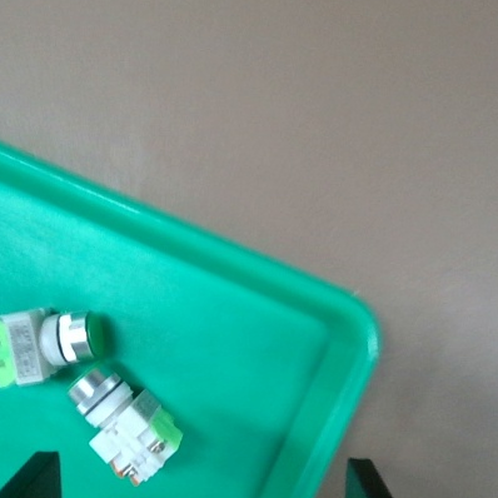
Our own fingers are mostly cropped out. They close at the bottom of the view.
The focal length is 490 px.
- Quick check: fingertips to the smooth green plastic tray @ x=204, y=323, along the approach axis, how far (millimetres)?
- Along the gripper's pointing direction, the smooth green plastic tray @ x=204, y=323 lies ahead of the fingertips by 117 mm.
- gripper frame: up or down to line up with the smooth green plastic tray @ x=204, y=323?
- To aim directly at the smooth green plastic tray @ x=204, y=323, the end effector must shift, in its own frame, up.
